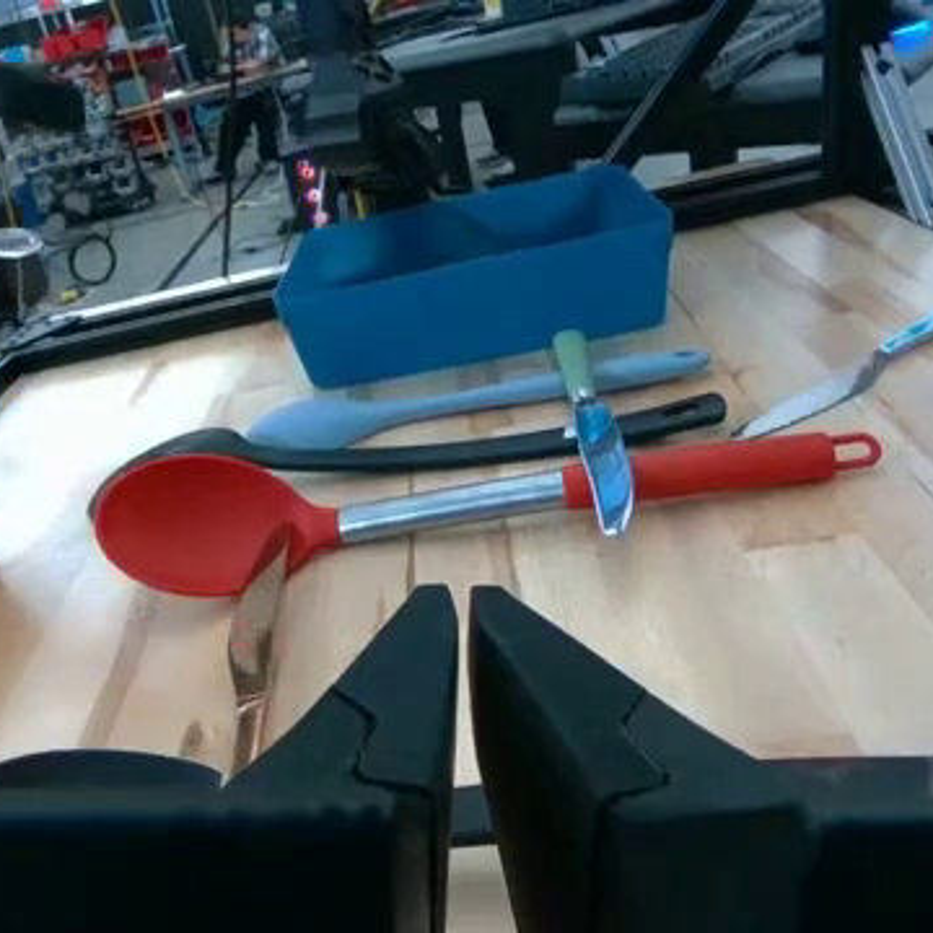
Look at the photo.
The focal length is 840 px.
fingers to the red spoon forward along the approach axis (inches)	10.1
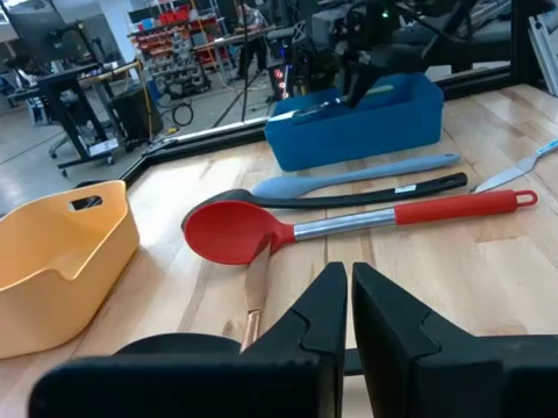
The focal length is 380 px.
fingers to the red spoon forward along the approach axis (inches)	10.1
